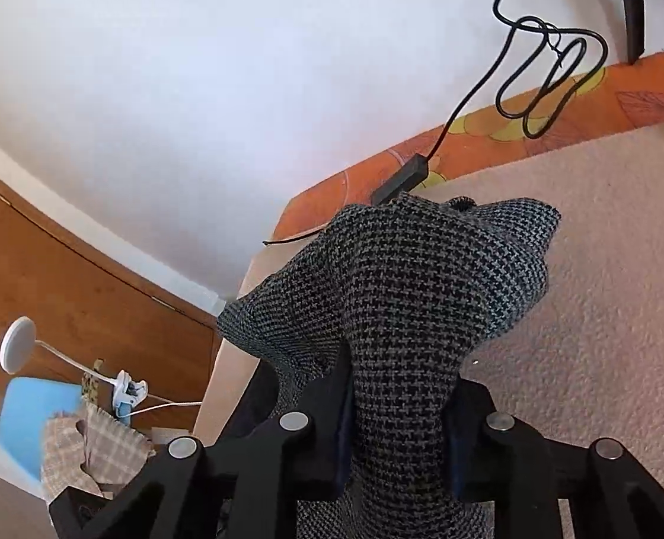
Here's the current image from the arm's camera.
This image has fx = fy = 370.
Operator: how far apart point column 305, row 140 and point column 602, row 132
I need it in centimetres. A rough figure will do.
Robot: 32
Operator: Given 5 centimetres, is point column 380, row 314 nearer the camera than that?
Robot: no
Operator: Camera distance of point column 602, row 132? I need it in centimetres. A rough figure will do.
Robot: 16
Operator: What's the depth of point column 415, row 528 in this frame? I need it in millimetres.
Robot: 79
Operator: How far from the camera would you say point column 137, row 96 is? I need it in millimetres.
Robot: 435
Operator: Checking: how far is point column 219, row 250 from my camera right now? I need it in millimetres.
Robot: 979
